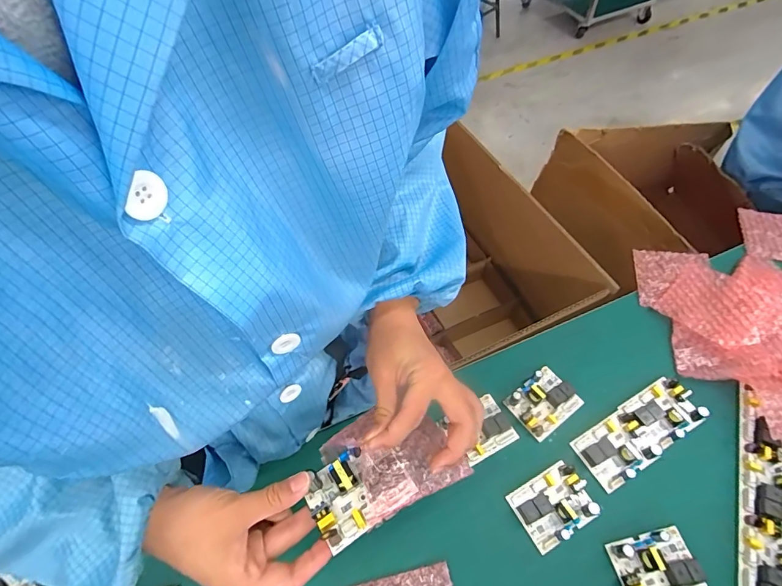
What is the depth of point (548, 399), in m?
0.503
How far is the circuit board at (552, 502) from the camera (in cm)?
45.3
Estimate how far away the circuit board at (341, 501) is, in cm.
33.3
